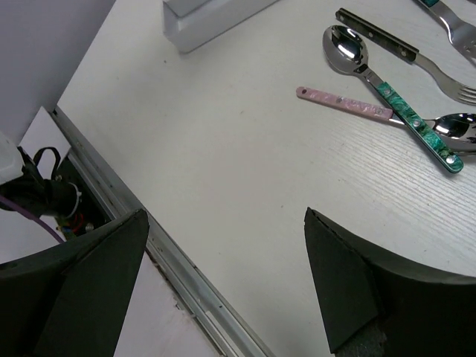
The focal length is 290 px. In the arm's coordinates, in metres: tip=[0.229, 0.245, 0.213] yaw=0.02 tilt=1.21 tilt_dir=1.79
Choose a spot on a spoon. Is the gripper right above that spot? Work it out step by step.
Spoon: pixel (344, 47)
Going straight down, the gripper lands at: (320, 241)
Error right in the image: about 0.050 m
Error up in the image: about 0.212 m
Image right, in the arm's axes = (cos(yaw), sin(yaw)) = (cos(0.02), sin(0.02)) = (1.000, 0.020)
Image up, in the arm's axes = (-sin(yaw), cos(yaw)) = (-0.020, 1.000)
Move = error right * image right + error up * image up = 0.050 * (1.000, 0.020) + 0.212 * (-0.020, 1.000) = (0.046, 0.213) m
New position = tip + move = (0.229, 0.245) + (0.046, 0.213) = (0.275, 0.458) m
Distance to move = sqrt(0.046^2 + 0.213^2) = 0.218 m
Lined up (within 0.02 m)? 0.218 >= 0.02, so no
